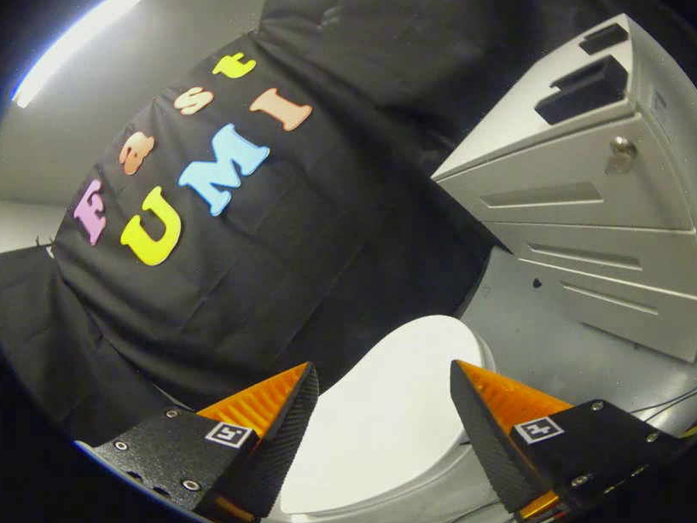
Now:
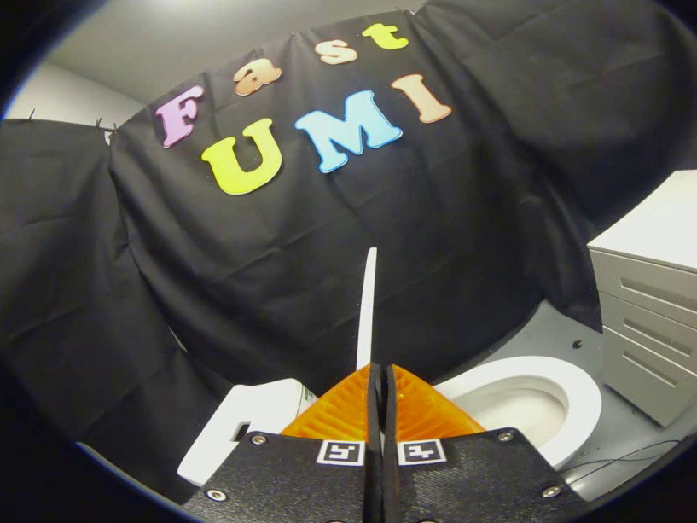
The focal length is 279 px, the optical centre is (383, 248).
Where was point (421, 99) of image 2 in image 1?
[280, 110]
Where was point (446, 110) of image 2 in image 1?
[307, 109]
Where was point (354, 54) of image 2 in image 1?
[209, 95]
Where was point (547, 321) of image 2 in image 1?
[501, 268]
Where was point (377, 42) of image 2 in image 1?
[228, 74]
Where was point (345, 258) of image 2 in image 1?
[264, 282]
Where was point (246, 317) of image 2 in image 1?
[212, 362]
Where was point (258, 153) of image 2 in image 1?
[161, 221]
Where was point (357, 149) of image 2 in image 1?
[235, 182]
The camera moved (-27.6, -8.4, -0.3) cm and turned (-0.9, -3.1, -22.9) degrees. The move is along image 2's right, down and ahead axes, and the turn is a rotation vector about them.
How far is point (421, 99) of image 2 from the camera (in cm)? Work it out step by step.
In image 1: (280, 110)
Lens distortion: too large to triangulate
Depth by eye ~ 106.2 cm
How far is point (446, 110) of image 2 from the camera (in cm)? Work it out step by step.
In image 1: (307, 109)
Lens distortion: too large to triangulate
Depth by eye ~ 109.2 cm
